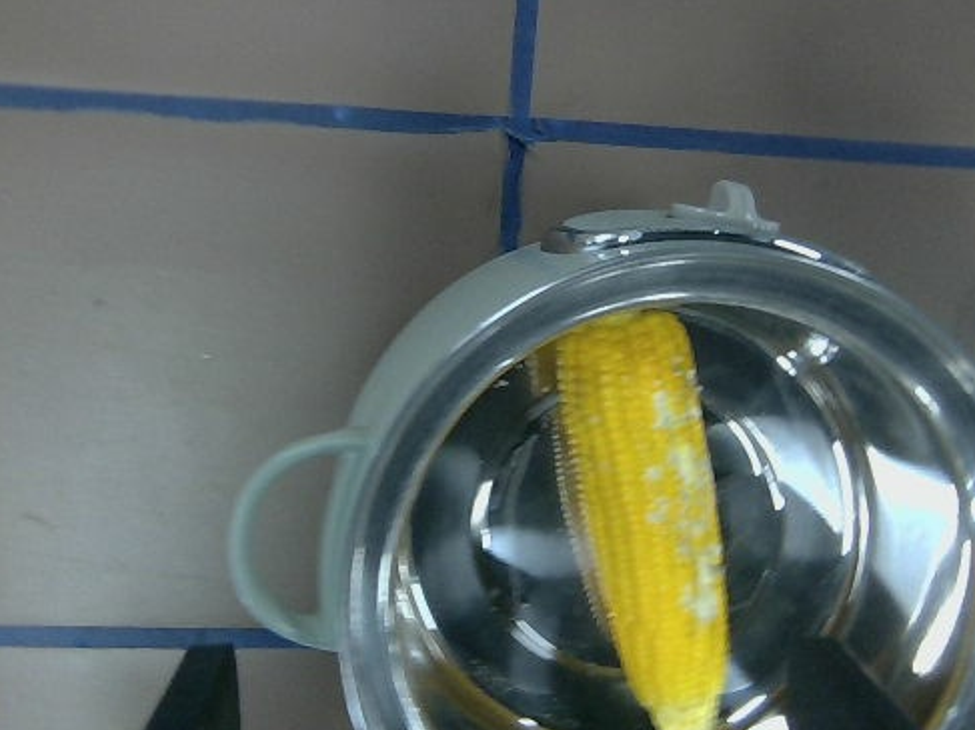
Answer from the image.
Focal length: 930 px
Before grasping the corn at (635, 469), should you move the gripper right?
yes
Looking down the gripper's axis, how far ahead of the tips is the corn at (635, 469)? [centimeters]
19.3 cm
